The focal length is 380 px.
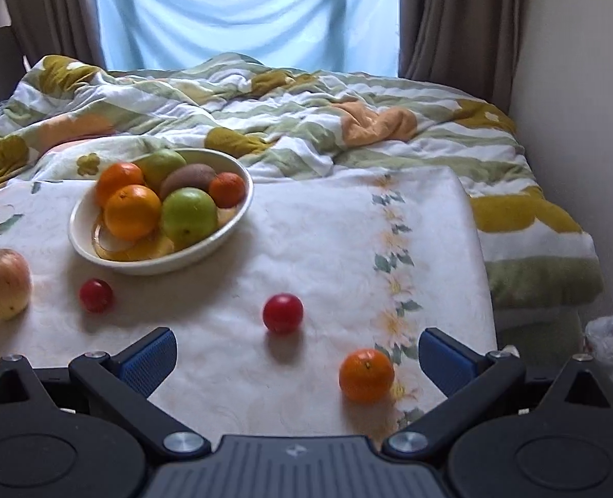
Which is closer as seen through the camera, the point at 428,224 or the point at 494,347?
the point at 494,347

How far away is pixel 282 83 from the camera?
1127 mm

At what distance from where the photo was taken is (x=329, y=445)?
5.7 cm

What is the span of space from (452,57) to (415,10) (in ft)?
0.718

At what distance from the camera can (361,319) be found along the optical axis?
0.293m

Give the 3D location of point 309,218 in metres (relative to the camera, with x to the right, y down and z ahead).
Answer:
(0.003, -0.031, 0.382)

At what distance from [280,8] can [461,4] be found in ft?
2.262

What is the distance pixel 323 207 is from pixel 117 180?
21.7 centimetres

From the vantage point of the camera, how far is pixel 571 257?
457mm

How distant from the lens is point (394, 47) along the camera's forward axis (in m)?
1.369

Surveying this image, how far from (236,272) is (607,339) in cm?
67.1

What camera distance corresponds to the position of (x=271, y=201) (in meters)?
0.406

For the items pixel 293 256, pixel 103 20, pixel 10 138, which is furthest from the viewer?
pixel 103 20

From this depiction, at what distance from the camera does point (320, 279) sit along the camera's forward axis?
1.063 feet

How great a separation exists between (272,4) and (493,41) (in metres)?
0.852

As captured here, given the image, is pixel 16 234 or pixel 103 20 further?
pixel 103 20

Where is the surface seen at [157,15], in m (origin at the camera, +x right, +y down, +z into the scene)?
(-0.626, -0.993, 1.316)

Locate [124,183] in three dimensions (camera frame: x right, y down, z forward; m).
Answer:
(-0.187, -0.067, 0.358)

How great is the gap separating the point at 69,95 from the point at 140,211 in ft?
3.088

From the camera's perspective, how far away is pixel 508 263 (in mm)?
487

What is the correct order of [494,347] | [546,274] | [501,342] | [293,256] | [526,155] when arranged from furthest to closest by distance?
[526,155] > [501,342] > [546,274] > [293,256] > [494,347]

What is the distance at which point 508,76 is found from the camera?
1.116m
